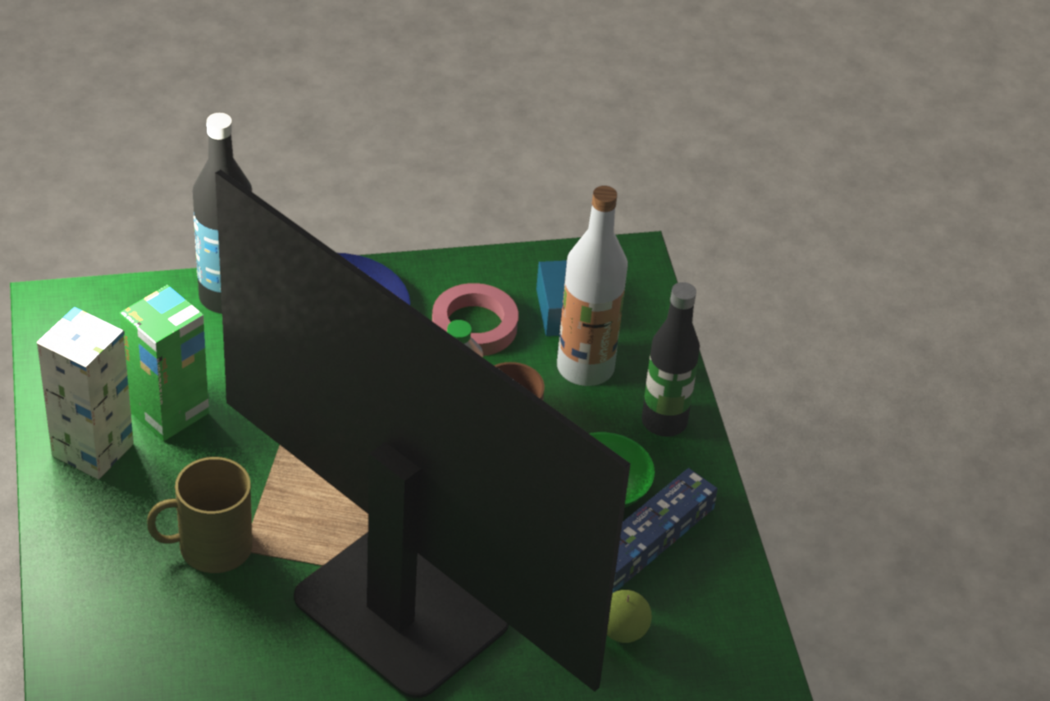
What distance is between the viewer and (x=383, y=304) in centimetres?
238.1

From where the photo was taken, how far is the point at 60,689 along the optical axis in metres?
2.607

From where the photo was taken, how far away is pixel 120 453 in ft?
9.355

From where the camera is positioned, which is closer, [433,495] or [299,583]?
[433,495]

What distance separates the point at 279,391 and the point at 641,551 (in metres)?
0.478

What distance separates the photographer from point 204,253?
117.15 inches

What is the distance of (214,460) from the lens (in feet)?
8.918

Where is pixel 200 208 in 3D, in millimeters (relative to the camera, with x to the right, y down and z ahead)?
(-414, -181, 2922)

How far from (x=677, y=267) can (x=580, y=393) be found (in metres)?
1.428

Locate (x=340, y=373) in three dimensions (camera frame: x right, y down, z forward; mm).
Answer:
(-203, 26, 2519)

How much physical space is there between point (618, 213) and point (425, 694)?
6.518ft

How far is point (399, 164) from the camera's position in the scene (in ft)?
14.882

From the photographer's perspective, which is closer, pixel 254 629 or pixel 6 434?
pixel 254 629

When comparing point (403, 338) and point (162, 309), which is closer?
point (403, 338)

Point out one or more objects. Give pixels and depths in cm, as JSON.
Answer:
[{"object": "bottle", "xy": [593, 297], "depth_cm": 287.7}]

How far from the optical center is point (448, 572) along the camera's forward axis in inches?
101.42

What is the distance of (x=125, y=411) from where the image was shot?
2.818 meters

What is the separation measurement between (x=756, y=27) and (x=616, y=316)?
7.001ft
